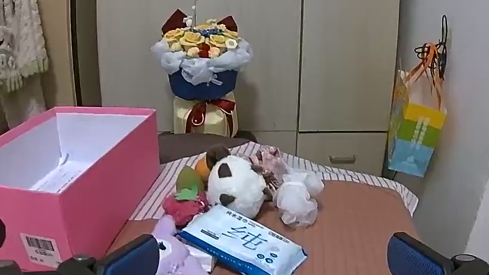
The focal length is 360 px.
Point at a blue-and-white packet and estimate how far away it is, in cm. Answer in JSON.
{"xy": [244, 245], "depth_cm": 37.0}
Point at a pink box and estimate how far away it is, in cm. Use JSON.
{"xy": [54, 208], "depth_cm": 28.8}
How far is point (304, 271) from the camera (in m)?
0.380
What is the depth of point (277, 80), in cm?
120.8
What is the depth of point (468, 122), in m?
0.745
